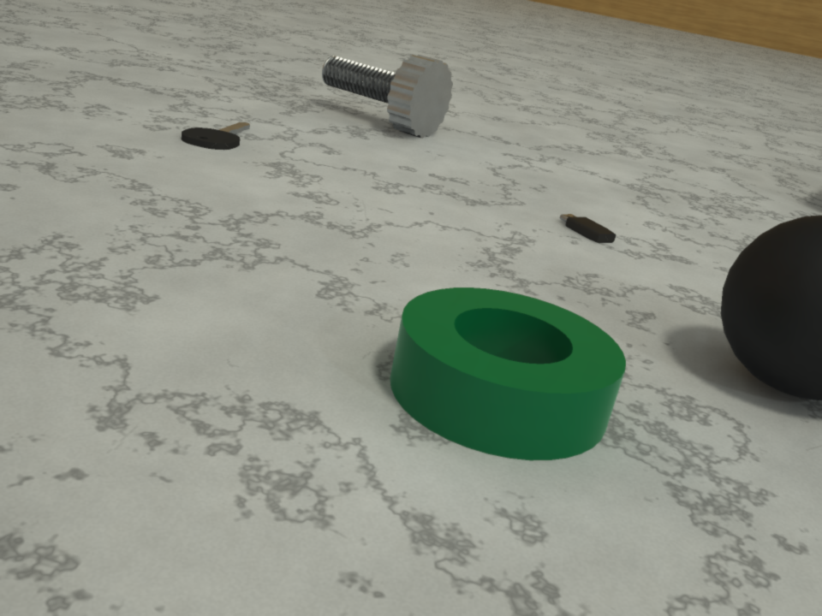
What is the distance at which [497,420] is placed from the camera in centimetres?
19.3

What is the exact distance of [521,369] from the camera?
19.8 centimetres

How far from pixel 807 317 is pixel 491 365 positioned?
3.81 inches

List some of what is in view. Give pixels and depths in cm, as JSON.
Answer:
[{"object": "bolt", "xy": [402, 90], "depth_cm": 48.6}]

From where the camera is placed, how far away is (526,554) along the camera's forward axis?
0.165m

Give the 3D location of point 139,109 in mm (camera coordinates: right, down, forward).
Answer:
(-150, -110, 450)

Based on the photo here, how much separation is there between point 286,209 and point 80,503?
0.650 ft

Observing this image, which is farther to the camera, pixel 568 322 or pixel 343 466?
pixel 568 322

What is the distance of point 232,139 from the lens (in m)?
0.412

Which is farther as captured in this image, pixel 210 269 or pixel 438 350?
pixel 210 269

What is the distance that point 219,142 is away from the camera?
0.403m

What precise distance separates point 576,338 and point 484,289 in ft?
0.112

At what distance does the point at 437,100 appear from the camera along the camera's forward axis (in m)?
0.508

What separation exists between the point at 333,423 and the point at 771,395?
144mm

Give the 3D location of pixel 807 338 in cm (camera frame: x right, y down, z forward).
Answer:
(11.1, 0.9, 22.9)

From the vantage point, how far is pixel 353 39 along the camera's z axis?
3.041ft

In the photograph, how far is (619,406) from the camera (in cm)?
23.0

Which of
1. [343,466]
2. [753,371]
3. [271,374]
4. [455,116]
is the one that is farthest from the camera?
[455,116]
